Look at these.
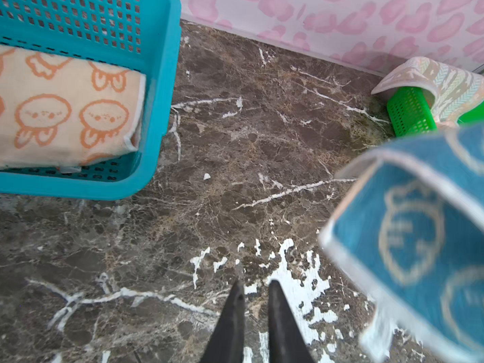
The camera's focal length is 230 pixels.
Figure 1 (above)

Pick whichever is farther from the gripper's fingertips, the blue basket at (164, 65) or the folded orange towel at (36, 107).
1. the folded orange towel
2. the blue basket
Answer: 1
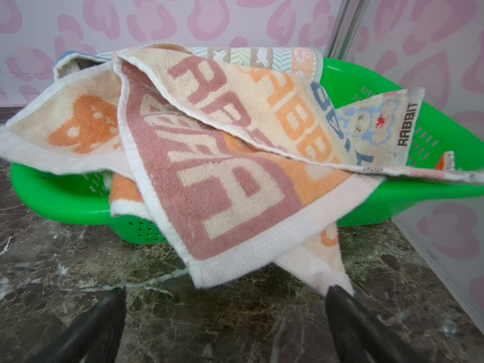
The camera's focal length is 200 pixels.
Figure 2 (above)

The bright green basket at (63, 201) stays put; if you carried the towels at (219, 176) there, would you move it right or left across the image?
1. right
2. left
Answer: 2
